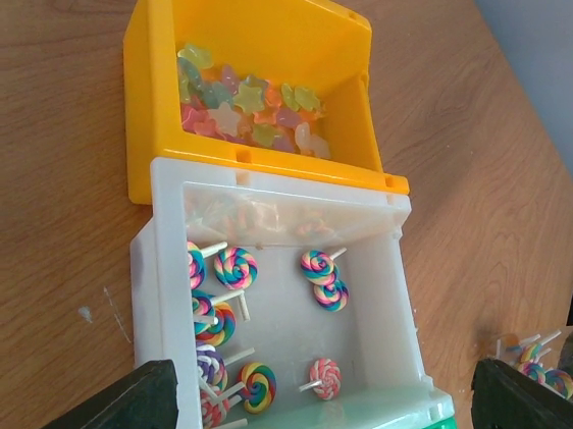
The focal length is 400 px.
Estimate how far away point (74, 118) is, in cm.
20.3
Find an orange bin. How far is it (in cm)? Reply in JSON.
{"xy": [298, 41], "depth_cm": 25.4}
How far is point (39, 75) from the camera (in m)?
0.20
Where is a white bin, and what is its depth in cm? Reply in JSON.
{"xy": [279, 217], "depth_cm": 20.3}
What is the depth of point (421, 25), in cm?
47.7
